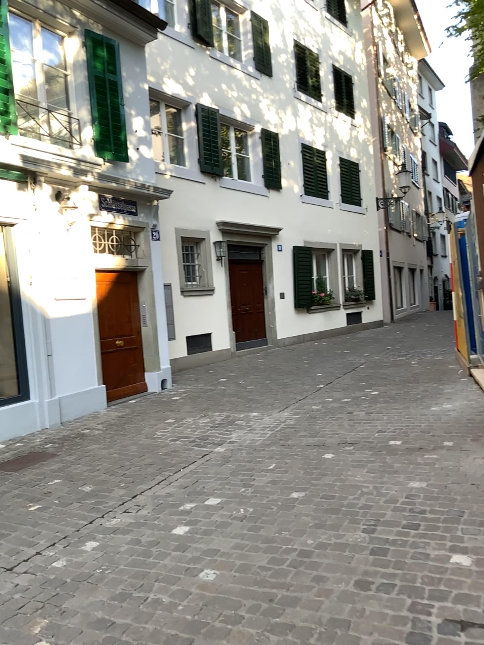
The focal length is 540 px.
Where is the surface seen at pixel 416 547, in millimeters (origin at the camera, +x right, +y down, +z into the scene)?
(875, 1156, 2684)

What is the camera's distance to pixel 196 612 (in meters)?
2.32

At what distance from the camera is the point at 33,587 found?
8.84ft

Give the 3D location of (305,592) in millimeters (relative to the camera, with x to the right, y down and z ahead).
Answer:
(286, 1234, 2395)

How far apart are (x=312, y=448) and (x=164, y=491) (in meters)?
1.34

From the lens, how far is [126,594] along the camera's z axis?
2523 millimetres

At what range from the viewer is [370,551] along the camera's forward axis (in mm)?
2688

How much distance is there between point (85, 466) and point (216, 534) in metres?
2.02

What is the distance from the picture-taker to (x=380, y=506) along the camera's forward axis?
127 inches

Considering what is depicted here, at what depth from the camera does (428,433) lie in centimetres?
461

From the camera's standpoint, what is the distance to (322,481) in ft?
12.3

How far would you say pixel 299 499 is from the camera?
11.4ft

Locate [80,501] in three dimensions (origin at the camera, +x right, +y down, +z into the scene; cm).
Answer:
(-115, 133, 385)

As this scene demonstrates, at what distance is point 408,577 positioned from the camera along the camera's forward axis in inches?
95.3
